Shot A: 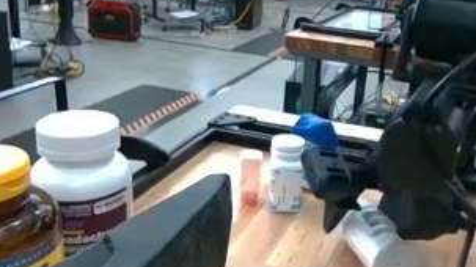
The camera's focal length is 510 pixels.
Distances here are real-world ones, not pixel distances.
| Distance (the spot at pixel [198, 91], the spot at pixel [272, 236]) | 125.2 inches |
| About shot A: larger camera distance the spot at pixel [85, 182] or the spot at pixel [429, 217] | the spot at pixel [429, 217] |
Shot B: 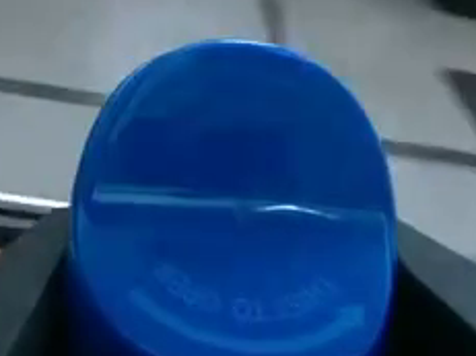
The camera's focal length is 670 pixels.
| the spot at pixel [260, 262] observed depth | 3.2 inches |
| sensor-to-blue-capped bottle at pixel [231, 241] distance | 3.2 inches |
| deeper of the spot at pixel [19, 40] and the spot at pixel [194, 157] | the spot at pixel [19, 40] |
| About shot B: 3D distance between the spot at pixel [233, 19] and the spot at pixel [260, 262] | 95.8 inches |
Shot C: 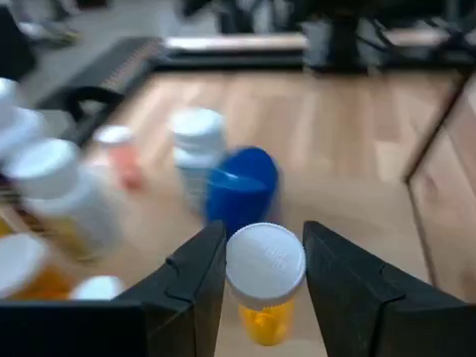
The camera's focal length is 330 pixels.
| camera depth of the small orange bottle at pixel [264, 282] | 3.7 inches |
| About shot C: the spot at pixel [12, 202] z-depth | 10.3 inches |
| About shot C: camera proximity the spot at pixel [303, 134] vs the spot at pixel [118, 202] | the spot at pixel [118, 202] |
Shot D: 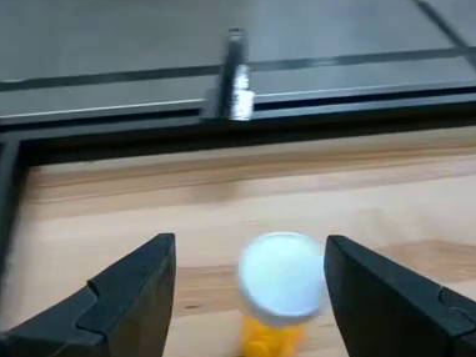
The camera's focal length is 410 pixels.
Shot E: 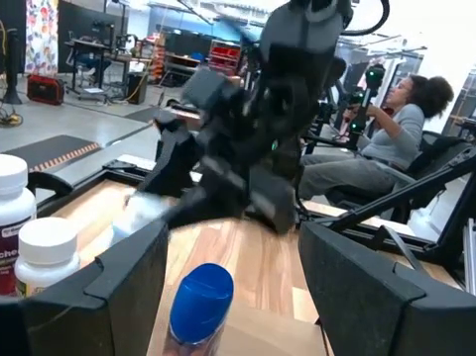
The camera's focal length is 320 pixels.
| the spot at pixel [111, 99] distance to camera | 202.8 inches |
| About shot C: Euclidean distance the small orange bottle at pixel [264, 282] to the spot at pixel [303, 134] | 14.3 inches |
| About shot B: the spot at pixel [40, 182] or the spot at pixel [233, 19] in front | the spot at pixel [40, 182] |
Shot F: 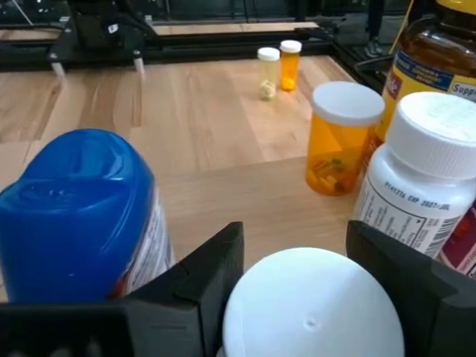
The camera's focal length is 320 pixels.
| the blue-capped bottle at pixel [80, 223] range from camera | 3.7 inches |
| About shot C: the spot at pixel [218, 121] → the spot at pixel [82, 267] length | 6.4 inches |
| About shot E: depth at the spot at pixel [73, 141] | 126.3 inches |
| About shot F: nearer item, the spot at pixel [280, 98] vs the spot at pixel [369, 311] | the spot at pixel [369, 311] |
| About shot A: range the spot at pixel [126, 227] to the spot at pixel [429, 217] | 15.8 inches |
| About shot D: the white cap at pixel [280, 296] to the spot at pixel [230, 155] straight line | 5.0 inches |
